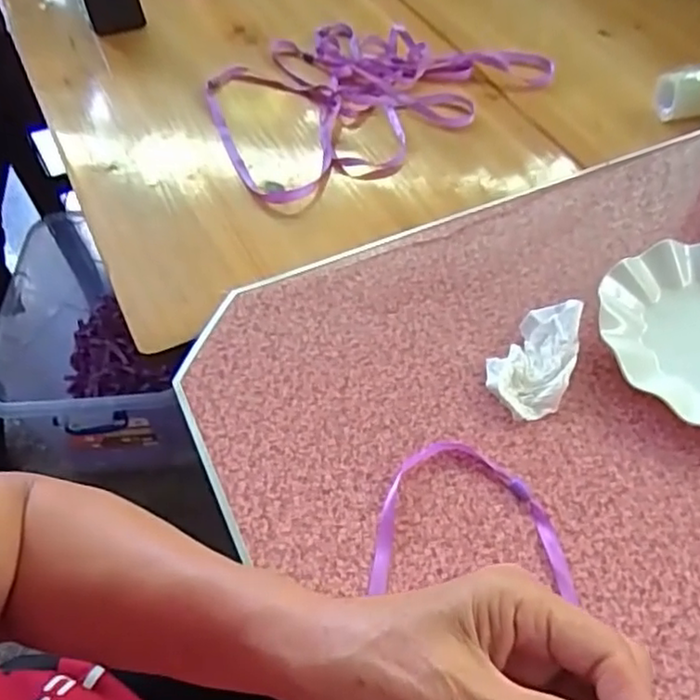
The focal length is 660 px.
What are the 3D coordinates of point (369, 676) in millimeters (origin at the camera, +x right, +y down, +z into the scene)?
(7, 114, 222)

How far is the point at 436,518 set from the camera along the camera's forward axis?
41.9cm

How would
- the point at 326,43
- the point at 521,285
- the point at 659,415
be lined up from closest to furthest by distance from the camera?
the point at 659,415 < the point at 521,285 < the point at 326,43

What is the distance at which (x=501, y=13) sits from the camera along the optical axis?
101.3 centimetres

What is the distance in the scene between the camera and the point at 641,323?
0.495 metres

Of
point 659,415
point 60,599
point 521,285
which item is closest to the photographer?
point 60,599

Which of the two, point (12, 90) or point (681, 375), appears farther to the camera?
point (12, 90)

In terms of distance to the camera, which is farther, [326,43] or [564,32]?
[564,32]

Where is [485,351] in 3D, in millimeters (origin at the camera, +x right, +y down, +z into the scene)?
(105, 2, 498)

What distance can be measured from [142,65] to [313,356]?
1.741 ft

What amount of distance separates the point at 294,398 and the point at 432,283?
15.2cm

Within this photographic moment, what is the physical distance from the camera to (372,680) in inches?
8.71

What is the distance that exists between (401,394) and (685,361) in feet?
0.714

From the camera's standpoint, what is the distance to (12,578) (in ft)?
1.137

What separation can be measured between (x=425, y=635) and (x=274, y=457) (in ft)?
0.811

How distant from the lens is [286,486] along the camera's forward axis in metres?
0.442

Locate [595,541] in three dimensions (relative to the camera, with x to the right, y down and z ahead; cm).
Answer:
(15.8, 12.4, 39.8)

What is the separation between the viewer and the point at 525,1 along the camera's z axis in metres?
0.992

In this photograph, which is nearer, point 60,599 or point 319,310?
point 60,599

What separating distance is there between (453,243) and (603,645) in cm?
41.0

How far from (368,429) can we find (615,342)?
0.194 meters

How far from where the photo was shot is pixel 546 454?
0.440 m

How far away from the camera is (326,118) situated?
743mm
